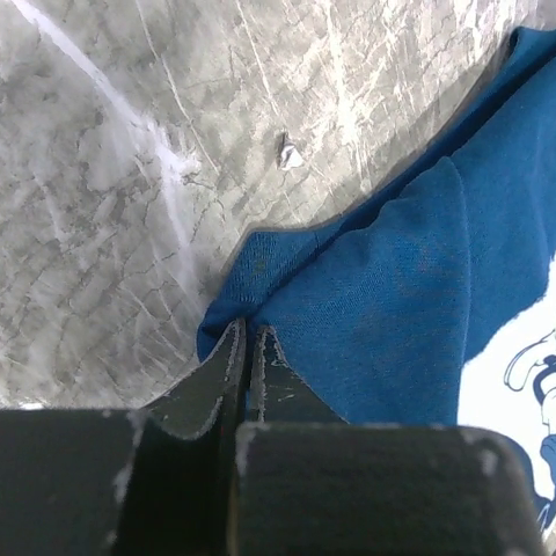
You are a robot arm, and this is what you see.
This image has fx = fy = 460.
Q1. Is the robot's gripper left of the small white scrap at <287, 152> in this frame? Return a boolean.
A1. true

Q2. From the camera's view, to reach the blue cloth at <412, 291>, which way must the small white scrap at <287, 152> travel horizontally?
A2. right

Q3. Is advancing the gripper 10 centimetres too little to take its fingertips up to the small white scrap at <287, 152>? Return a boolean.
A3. false

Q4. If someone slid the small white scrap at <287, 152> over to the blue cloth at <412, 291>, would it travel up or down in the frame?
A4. down

